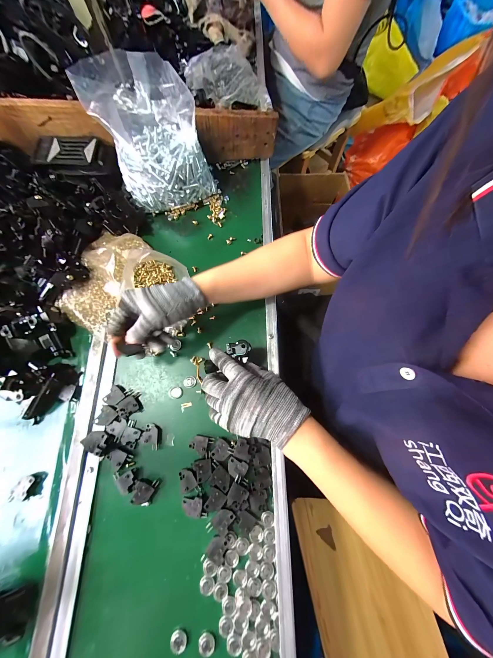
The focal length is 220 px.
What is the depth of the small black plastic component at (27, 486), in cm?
29.9
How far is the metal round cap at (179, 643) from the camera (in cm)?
25.8
